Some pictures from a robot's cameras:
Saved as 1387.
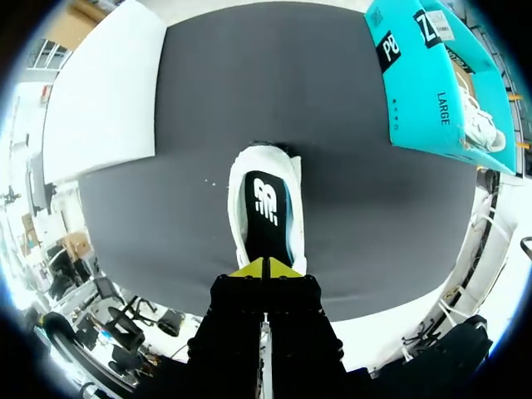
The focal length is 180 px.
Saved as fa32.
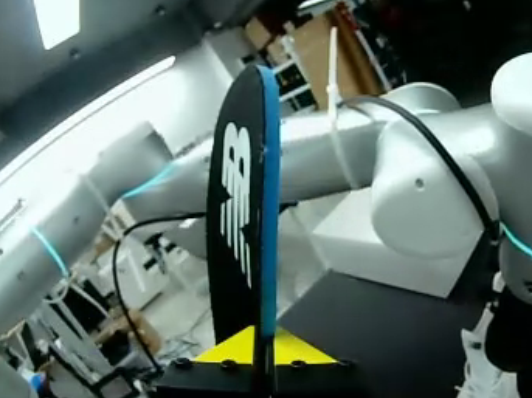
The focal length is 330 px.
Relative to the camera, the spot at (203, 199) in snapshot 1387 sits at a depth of 276 mm.
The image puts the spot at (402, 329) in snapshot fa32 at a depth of 590 mm.
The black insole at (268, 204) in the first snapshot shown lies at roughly 199 mm from the camera.
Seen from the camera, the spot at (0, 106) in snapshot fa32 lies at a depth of 3213 mm.
